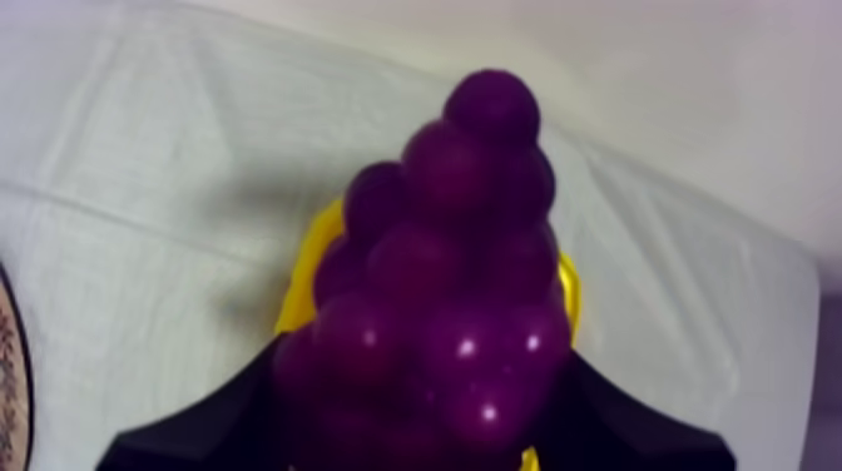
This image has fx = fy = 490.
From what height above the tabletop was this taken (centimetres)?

around 36.5 centimetres

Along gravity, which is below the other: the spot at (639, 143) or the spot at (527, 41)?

the spot at (639, 143)

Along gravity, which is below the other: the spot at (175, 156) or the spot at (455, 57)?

the spot at (175, 156)

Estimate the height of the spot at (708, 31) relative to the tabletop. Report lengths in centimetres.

around 16.6 centimetres

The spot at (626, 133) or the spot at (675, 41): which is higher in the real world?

the spot at (675, 41)

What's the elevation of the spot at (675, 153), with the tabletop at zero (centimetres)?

around 2.8 centimetres

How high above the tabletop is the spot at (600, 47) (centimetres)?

around 9.8 centimetres

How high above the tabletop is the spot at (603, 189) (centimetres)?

around 0.0 centimetres

